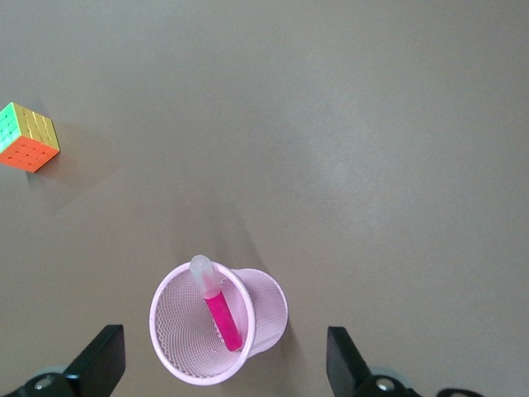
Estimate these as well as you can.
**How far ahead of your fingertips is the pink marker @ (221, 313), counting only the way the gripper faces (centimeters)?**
That'd be 11.5 cm.

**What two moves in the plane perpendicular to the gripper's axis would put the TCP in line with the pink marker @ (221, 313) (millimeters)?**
Aligning the claw with the pink marker @ (221, 313) in the end effector's frame takes 11 mm left and 27 mm down.

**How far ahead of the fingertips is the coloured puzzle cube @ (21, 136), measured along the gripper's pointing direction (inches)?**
Approx. 11.2 in.

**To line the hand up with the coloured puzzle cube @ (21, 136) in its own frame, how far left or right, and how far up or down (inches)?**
Move the gripper 11.0 in left and 5.5 in up.

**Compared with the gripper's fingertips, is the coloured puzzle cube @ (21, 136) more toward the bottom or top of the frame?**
The coloured puzzle cube @ (21, 136) is nearer the top of the frame than the gripper's fingertips.

